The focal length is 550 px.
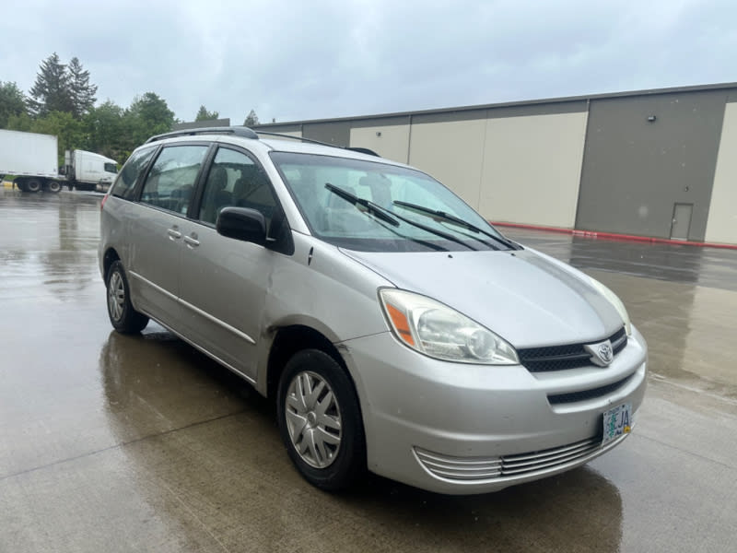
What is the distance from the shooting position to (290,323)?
9.03ft

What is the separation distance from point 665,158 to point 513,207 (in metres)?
7.96

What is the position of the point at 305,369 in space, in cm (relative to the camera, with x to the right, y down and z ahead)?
(-31, 45, 270)

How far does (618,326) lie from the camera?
9.42ft

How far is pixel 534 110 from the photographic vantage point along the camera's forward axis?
97.5 ft

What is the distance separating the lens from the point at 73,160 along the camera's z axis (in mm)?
37469

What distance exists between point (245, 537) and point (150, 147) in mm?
3791

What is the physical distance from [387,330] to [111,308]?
148 inches

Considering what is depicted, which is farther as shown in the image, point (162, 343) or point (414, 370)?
point (162, 343)

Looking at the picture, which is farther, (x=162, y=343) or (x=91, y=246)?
(x=91, y=246)

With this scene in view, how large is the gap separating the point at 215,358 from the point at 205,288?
0.46m

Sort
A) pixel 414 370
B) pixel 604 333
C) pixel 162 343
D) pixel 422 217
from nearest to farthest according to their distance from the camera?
pixel 414 370 < pixel 604 333 < pixel 422 217 < pixel 162 343

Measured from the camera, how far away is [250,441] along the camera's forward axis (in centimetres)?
318

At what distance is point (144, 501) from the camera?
252 cm

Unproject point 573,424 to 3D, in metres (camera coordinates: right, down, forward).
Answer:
(0.87, 0.63, 2.34)

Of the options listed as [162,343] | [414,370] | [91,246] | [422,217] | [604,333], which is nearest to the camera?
[414,370]

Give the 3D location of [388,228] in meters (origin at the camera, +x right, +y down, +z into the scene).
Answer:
(0.11, -0.28, 3.18)

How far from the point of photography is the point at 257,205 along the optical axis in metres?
3.31

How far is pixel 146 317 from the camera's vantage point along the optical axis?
4.96 m

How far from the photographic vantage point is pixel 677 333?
21.1ft

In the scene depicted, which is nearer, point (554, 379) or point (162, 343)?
point (554, 379)

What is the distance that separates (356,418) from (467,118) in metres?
32.3

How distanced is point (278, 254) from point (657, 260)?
607 inches
